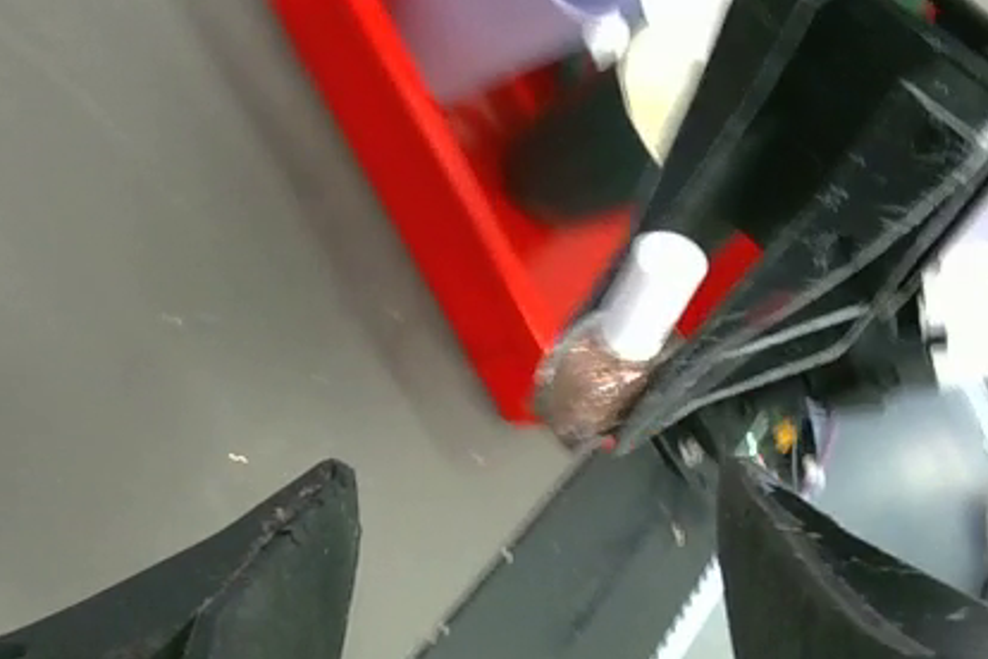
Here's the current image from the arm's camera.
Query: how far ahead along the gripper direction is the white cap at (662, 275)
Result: Around 7 cm forward.
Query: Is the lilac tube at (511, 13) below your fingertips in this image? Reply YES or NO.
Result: NO.
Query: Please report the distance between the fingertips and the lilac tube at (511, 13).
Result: The fingertips are 32 cm from the lilac tube at (511, 13).
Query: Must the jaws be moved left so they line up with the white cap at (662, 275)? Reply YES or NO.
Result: NO
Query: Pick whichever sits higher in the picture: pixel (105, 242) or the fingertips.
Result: Pixel (105, 242) is higher in the picture.
